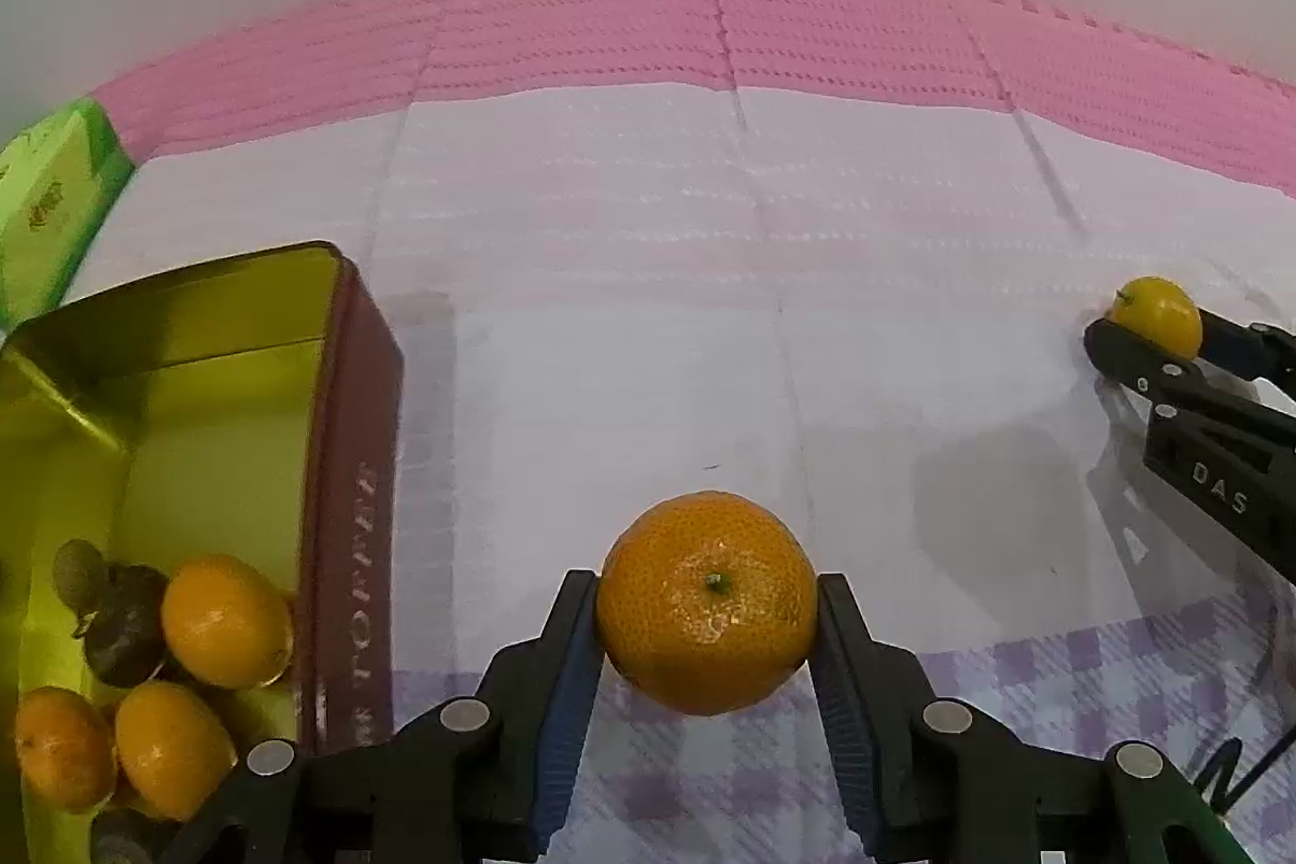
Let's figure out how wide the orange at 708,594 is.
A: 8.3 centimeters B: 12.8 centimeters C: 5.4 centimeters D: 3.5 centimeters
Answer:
D
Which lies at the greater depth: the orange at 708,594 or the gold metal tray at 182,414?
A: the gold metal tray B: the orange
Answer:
A
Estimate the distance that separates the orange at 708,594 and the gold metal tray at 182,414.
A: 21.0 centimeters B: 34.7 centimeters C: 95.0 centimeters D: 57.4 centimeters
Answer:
A
